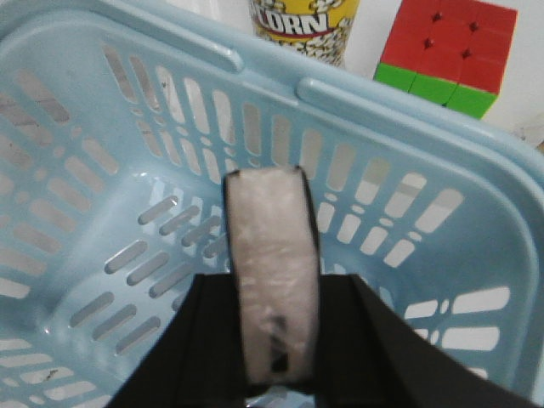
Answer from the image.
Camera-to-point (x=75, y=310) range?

~32.9 cm

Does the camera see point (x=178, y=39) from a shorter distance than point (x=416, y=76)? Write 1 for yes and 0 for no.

1

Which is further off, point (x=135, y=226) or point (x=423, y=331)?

point (x=135, y=226)

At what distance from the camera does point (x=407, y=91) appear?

~32.5 cm

